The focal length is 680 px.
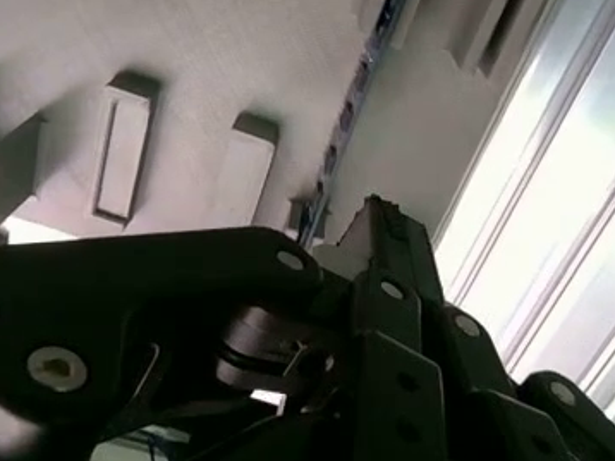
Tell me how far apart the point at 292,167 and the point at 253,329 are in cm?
16.7

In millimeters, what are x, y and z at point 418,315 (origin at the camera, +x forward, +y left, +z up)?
(121, -20, -15)

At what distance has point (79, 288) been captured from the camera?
0.09m

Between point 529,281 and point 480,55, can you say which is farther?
point 529,281

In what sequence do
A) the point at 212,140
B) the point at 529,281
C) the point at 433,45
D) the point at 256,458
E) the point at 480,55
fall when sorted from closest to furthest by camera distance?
1. the point at 256,458
2. the point at 480,55
3. the point at 433,45
4. the point at 212,140
5. the point at 529,281

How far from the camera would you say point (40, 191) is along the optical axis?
11.27 inches

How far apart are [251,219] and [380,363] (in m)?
0.18

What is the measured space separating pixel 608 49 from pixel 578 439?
181mm

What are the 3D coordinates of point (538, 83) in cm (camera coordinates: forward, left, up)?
(25.5, -8.6, 5.4)

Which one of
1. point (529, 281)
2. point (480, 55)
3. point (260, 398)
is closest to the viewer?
point (260, 398)

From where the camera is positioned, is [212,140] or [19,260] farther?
[212,140]

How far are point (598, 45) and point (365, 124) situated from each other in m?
0.09

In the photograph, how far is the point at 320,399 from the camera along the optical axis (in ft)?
0.35

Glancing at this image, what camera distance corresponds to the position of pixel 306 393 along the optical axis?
11.3cm

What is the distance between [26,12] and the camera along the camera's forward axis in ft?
0.83

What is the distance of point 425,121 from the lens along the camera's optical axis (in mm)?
260

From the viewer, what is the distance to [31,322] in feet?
0.26

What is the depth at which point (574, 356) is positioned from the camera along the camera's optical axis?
1.018 feet

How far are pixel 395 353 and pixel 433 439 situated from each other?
1.8 centimetres

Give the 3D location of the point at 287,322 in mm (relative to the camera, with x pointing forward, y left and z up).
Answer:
(109, 3, -15)

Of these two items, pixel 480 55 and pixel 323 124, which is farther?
pixel 323 124

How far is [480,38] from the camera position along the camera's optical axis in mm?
221
